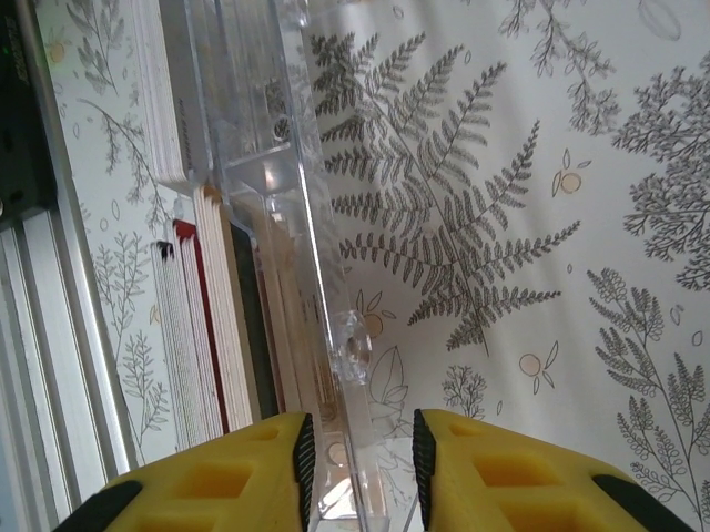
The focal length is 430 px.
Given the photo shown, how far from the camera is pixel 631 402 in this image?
0.160 m

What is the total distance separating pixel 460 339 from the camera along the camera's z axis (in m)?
0.180

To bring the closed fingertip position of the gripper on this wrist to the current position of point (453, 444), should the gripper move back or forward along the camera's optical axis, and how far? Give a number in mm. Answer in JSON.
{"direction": "back", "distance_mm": 21}

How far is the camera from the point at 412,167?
18.8 centimetres

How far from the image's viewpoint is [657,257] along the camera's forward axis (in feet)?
0.523

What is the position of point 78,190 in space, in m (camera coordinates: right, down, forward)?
(-0.160, -0.043, 0.245)

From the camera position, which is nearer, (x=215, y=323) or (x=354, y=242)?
(x=215, y=323)

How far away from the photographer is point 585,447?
0.165 metres

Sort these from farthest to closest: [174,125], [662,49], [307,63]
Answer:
[307,63], [662,49], [174,125]

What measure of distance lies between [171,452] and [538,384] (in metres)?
0.182

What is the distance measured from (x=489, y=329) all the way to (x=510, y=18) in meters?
0.129

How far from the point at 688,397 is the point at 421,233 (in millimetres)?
116

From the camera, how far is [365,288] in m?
0.193

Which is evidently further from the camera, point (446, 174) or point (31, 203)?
point (31, 203)

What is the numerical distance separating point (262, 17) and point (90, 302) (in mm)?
177

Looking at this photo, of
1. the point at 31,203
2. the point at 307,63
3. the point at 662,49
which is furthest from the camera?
the point at 31,203

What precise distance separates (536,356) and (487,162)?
0.265 ft

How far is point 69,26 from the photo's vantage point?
0.251 metres

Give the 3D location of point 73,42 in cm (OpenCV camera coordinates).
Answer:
(-16.6, -13.0, 25.0)

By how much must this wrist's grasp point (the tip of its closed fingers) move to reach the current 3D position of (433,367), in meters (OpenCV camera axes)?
(0.030, 0.007, 0.090)

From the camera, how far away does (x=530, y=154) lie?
0.174m

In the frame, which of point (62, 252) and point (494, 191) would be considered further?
point (62, 252)

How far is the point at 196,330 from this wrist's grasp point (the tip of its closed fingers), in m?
0.062

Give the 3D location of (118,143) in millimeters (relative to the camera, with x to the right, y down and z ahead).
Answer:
(-133, -68, 237)

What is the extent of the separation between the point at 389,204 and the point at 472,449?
5.21 inches

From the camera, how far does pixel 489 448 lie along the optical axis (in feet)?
0.233

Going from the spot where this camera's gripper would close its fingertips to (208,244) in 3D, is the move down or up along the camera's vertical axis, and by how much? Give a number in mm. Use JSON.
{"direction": "up", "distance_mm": 41}
